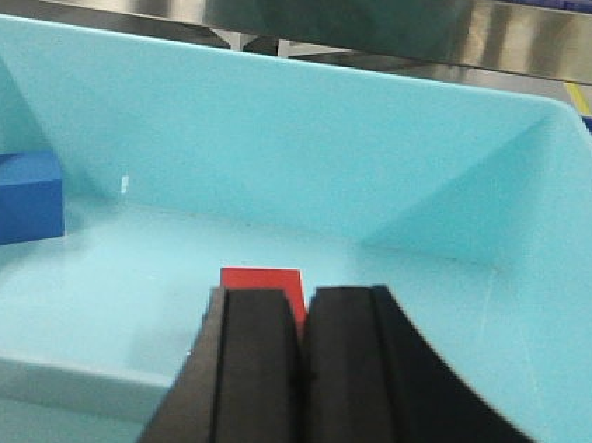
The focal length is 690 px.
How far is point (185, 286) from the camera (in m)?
0.338
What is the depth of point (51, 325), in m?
0.305
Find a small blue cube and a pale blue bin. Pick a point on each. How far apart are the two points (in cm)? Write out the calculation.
Small blue cube: at (24, 195), depth ~ 34.2 cm
Pale blue bin: at (473, 199), depth ~ 37.2 cm
Gap across the image ~ 22.9 cm
Depth gap = 37.2 - 34.2 = 3.0 cm
Distance = sqrt(gap across the image**2 + depth gap**2) = sqrt(22.9**2 + 3.0**2) = 23.1 cm
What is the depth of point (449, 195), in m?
0.373
